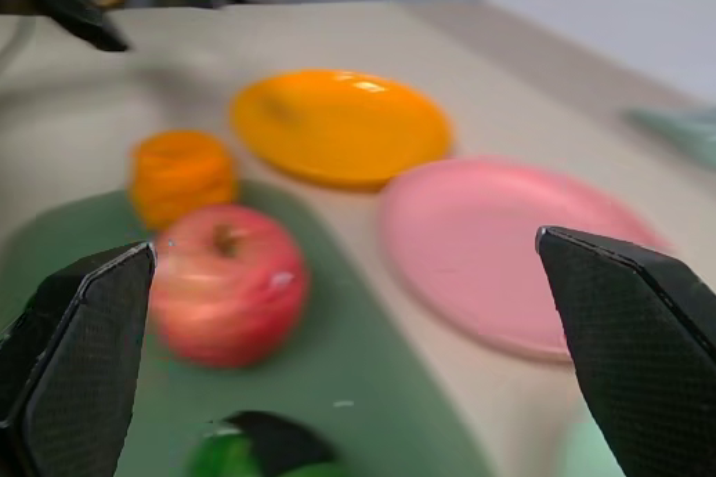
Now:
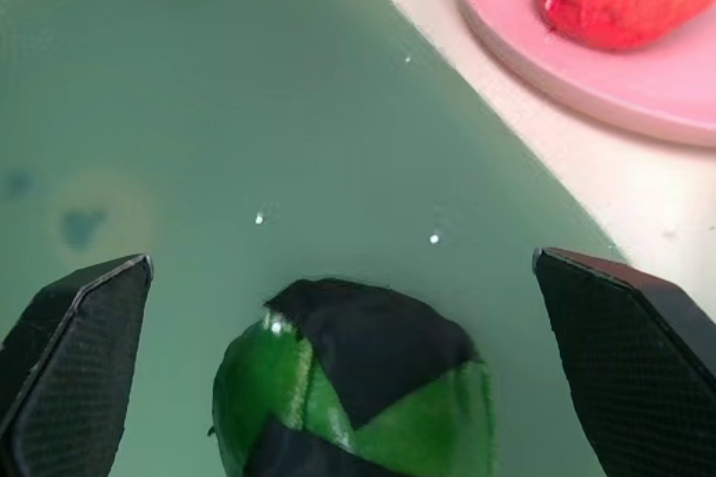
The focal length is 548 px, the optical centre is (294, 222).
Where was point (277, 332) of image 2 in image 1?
[225, 435]
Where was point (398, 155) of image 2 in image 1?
[329, 346]
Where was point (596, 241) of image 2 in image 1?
[455, 417]
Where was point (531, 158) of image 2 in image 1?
[419, 357]
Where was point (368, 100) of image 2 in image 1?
[314, 307]
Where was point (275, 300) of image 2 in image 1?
[228, 420]
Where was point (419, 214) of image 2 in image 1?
[337, 387]
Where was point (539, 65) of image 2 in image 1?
[429, 295]
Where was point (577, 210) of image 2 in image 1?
[445, 395]
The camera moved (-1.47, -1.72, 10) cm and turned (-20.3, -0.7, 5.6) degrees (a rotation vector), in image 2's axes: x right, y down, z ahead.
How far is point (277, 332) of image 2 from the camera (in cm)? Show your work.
In image 1: (225, 435)
Lens distortion: small
With the camera's turn undone = (225, 435) rotated by (20.3, 0.7, -5.6) degrees = (247, 236)
Disparity in y = 236 - 332 = -96 px
Pixels from centre = 236 - 222 = 14 px
Depth = (focal length * move down - pixels from centre * move ahead) / disparity = (548 * (-1.72) - 14 * 10) / (-96) = (-942.56 - 140) / (-96) = -1082.56 / (-96) = 11.3 cm
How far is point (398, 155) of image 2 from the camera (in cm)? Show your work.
In image 1: (329, 346)
Lens distortion: small
With the camera's turn undone = (329, 346) rotated by (20.3, 0.7, -5.6) degrees = (337, 145)
Disparity in x = 337 - 398 = -61 px
Pixels from centre = 337 - 294 = 43 px
Depth = (focal length * move right - pixels from centre * move ahead) / disparity = (548 * (-1.47) - 43 * 10) / (-61) = (-805.56 - 430) / (-61) = -1235.56 / (-61) = 20.3 cm
